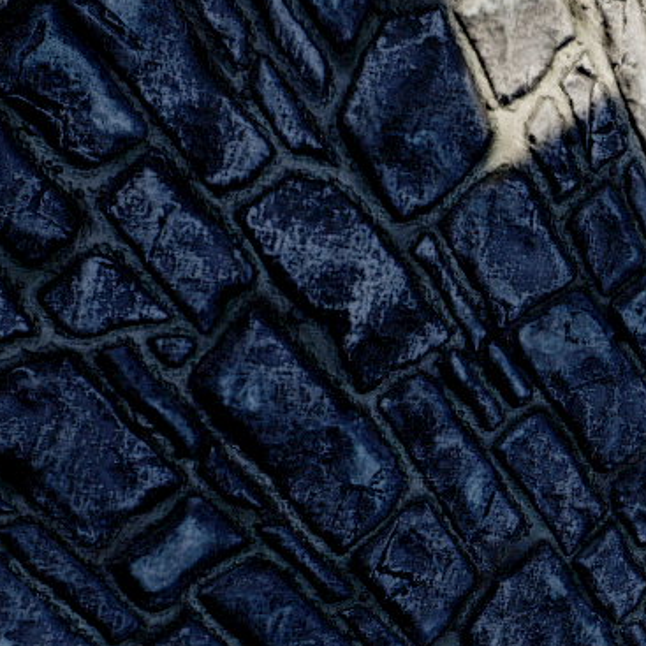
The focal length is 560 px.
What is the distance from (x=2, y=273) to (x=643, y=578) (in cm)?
417

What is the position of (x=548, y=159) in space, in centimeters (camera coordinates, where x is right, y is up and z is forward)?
(123, 89, 286)

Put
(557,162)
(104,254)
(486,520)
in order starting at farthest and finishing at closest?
(486,520) > (557,162) > (104,254)

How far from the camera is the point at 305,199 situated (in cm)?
267

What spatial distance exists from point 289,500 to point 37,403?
1282 mm

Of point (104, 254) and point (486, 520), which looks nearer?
point (104, 254)

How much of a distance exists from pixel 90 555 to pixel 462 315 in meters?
2.15

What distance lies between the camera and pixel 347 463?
3.09 m

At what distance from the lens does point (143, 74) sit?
2399 millimetres

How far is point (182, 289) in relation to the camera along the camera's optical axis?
8.78ft

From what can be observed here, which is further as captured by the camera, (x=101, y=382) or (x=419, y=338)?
(x=419, y=338)

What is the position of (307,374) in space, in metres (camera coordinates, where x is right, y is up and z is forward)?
(-0.06, -0.24, 2.91)

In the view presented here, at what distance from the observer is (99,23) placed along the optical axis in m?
2.32

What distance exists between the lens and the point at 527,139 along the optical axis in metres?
2.80

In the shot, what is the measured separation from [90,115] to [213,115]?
0.50 m

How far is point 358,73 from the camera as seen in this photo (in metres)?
2.56

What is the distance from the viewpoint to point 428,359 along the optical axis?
302 centimetres

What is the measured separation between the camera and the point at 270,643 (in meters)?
3.27

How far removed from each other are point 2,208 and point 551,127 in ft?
8.62

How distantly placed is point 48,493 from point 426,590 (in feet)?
6.86

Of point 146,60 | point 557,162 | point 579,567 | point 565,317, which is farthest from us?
point 579,567

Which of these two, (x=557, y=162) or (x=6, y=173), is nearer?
(x=6, y=173)

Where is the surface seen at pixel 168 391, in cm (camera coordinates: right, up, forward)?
(-71, -30, 279)
